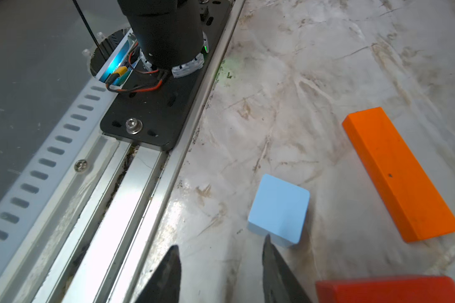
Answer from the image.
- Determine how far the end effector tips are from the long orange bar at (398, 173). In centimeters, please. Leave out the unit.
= 13.2
